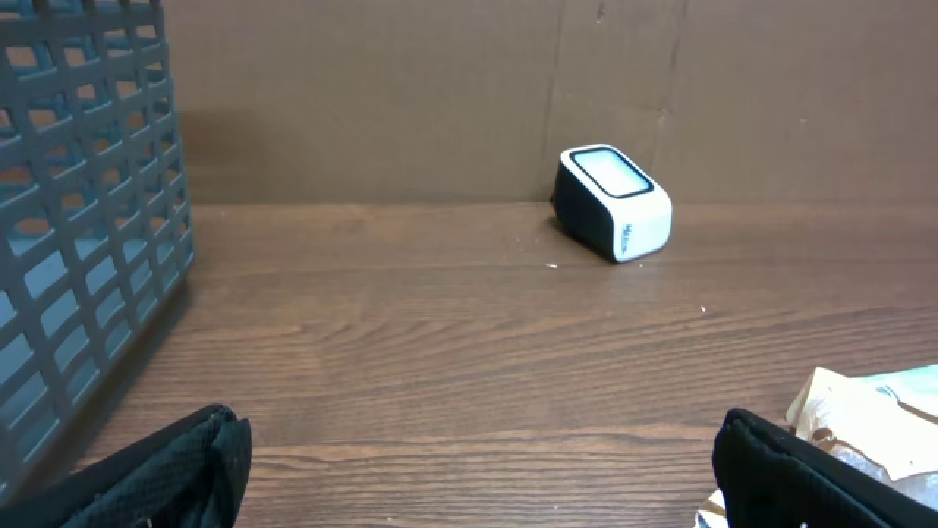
[request] Exceeds 30 cm in width: the white scanner seen at x=614, y=201? True or false?
[reply] false
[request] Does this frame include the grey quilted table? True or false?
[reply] false
